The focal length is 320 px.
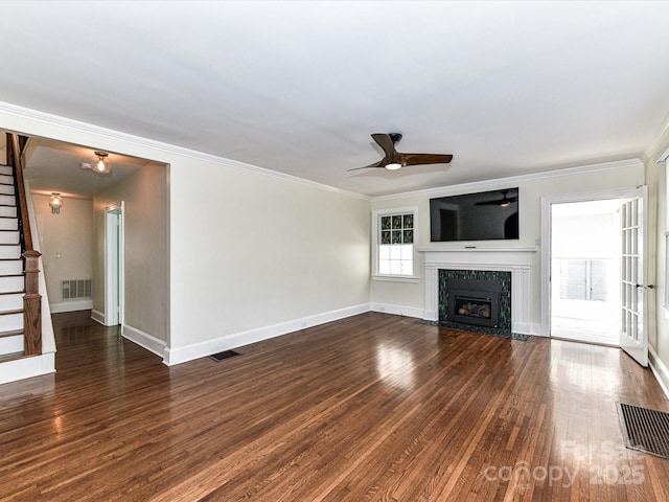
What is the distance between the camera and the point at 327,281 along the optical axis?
235 inches

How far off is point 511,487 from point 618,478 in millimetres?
686

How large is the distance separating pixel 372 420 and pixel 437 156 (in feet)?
8.61

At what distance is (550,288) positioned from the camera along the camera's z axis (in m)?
4.96

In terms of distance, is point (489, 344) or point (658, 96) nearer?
point (658, 96)

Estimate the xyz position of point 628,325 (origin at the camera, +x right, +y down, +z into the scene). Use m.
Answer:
(3.77, 0.96, 4.10)

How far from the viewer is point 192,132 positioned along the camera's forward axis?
3301 mm

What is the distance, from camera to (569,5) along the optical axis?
1.58 meters

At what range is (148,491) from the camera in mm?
1795

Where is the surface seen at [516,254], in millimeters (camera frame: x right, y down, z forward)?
(2971, 60, 5207)

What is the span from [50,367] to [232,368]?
6.29 ft

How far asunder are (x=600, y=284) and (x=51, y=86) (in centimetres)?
957

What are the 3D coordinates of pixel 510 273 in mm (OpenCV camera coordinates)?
(2935, 375, 5328)

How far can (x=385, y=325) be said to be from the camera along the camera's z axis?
18.6 ft

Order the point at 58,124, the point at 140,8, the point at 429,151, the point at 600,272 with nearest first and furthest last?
1. the point at 140,8
2. the point at 58,124
3. the point at 429,151
4. the point at 600,272

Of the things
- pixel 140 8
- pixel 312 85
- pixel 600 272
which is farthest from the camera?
pixel 600 272

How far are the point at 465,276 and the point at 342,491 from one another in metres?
4.68

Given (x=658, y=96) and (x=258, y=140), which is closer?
(x=658, y=96)

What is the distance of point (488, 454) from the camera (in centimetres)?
213

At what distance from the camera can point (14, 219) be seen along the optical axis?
435cm

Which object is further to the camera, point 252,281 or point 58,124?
point 252,281

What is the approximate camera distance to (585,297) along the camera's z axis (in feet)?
24.0

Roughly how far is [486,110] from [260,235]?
10.8ft
